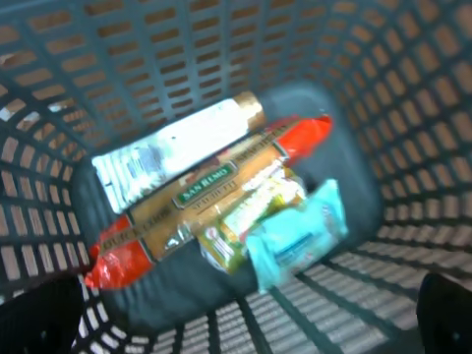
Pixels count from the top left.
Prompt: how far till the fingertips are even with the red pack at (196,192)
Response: The red pack at (196,192) is 247 mm ahead.

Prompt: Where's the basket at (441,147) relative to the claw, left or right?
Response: Right, that's it.

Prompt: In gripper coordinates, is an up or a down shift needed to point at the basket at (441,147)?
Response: In the gripper's own frame, pointing straight at the basket at (441,147) requires the gripper to move down.

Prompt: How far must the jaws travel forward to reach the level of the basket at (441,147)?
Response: Close to 219 mm.

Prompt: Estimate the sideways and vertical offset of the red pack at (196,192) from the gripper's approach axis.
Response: The gripper should go 55 mm to the left and 102 mm down.

